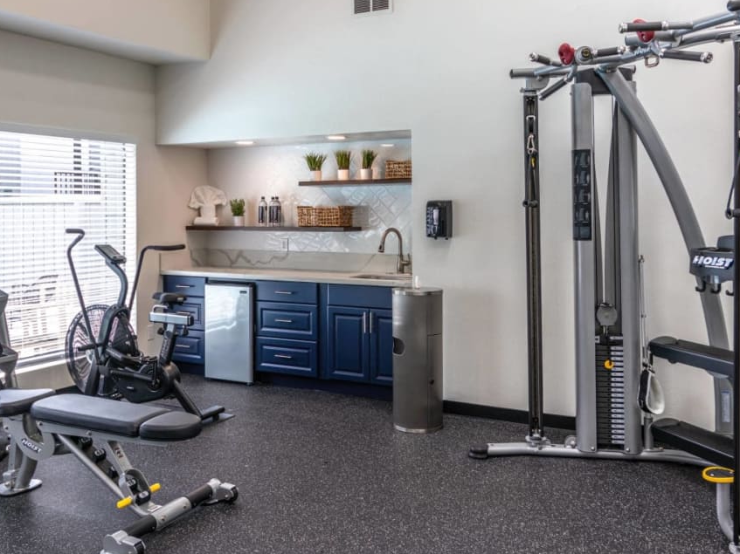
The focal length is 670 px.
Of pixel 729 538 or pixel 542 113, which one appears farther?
pixel 542 113

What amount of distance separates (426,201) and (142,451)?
251cm

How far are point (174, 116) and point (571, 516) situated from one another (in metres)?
4.63

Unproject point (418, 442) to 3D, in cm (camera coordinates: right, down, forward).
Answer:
(30, 103, 416)

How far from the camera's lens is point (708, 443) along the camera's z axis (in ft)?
9.59

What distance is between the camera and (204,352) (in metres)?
5.78

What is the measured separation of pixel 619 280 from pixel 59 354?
4179mm

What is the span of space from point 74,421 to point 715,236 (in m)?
3.58

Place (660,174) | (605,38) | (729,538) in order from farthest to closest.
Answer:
(605,38), (660,174), (729,538)

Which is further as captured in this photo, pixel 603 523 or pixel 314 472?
pixel 314 472

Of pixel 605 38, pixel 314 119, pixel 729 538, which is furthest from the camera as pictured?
pixel 314 119

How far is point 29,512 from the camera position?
3.12 meters

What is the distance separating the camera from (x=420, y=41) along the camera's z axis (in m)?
4.75

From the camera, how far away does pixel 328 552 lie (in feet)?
9.03

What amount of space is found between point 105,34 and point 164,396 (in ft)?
8.70

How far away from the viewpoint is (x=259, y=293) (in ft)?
18.1

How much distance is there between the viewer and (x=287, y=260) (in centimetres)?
617

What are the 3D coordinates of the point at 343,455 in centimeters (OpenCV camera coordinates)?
(-15, 105, 390)

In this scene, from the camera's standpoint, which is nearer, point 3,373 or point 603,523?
point 603,523

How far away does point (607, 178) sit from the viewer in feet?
13.1

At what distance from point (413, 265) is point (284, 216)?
1.75 m

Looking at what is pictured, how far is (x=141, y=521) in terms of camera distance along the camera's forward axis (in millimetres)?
2852

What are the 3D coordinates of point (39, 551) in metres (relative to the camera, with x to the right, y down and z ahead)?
(-1.37, 1.14, 2.75)
